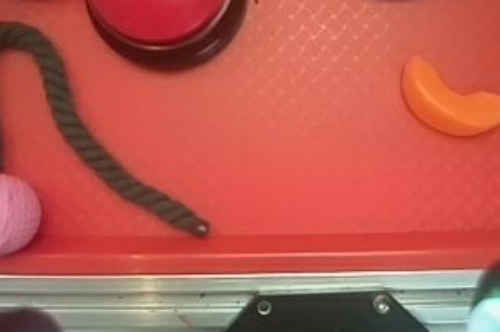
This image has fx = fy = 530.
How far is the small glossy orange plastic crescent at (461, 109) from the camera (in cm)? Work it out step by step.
Physical size ≈ 5.5 cm
Edge pixels: (402, 81), (496, 125)
Size in the image = √((496 − 402)² + (125 − 81)²) = 104 px
Depth = focal length × physical size ÷ size in the image = 530 × 5.5 ÷ 104 = 28.0 cm
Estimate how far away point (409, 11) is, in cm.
29.2
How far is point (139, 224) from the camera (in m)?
0.290
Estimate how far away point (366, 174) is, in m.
0.289
